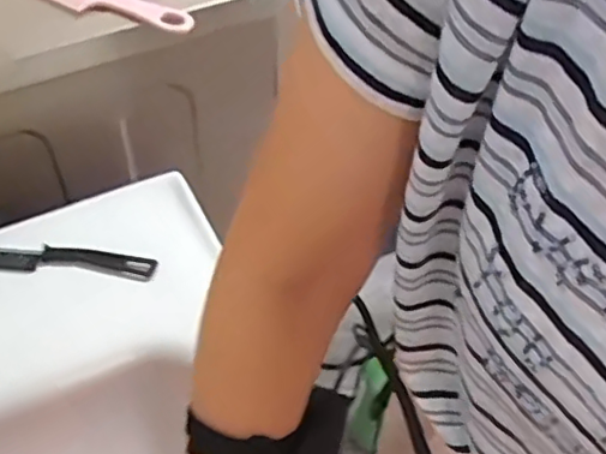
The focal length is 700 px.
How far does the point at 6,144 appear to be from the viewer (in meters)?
0.687

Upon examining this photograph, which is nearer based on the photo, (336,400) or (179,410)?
(336,400)

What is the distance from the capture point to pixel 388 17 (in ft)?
0.892

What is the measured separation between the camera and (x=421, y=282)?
0.353 metres

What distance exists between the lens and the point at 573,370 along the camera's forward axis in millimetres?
256

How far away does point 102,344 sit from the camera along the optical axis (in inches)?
24.30

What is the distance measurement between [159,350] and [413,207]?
384 millimetres

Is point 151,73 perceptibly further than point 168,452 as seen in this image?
Yes

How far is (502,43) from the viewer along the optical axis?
9.64 inches

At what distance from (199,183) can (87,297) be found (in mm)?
231

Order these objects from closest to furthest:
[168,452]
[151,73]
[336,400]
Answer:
1. [336,400]
2. [168,452]
3. [151,73]

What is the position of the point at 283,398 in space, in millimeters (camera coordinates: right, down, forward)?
(-12, 103, 404)

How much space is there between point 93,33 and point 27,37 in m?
0.059

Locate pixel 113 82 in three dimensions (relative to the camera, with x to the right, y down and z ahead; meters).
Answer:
(-0.187, -0.137, 0.700)

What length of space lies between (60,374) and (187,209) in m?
0.207

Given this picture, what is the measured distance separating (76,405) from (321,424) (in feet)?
0.864

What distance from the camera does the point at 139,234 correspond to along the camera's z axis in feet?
2.197

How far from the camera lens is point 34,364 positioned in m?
0.598

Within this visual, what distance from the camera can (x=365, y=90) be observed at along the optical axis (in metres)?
0.290

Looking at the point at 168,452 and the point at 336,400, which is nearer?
the point at 336,400

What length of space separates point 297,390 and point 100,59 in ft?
1.363

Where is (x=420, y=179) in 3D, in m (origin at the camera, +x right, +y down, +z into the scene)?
(0.047, -0.018, 0.297)

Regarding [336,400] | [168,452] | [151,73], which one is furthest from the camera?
[151,73]
